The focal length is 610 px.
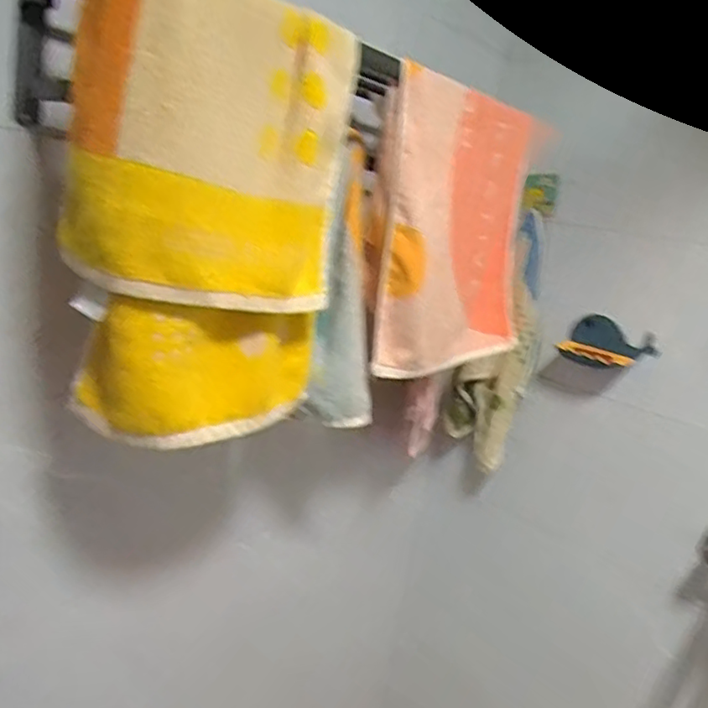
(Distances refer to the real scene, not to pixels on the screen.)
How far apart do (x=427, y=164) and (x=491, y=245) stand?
20.8 centimetres

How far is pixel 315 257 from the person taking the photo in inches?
25.63

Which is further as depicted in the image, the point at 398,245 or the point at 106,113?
the point at 398,245

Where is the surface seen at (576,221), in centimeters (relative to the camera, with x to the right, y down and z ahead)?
(40.1, -23.8, 110.4)

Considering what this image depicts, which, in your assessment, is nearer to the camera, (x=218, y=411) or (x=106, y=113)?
(x=106, y=113)

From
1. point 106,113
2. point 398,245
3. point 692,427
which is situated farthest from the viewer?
point 692,427

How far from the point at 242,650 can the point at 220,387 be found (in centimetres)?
73.4

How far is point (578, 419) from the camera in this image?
1.14 metres

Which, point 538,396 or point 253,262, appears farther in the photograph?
point 538,396

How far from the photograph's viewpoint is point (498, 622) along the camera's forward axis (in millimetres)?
1225

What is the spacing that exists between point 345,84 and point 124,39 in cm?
21.6

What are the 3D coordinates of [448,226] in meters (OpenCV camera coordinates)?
(0.126, -0.170, 0.817)

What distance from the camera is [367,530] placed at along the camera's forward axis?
1220mm

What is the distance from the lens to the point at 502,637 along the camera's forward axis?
1.22m

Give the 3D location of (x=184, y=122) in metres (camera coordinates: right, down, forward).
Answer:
(-0.145, -0.198, 0.524)

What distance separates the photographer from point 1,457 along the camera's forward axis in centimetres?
70.4

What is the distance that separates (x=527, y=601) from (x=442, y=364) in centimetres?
60.3

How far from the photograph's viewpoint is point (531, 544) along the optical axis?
47.39 inches

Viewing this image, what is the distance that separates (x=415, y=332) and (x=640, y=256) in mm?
483

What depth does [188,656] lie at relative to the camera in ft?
3.60

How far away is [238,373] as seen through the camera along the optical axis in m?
0.66

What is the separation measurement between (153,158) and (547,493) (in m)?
0.96

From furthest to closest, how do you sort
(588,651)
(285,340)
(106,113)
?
(588,651) > (285,340) > (106,113)
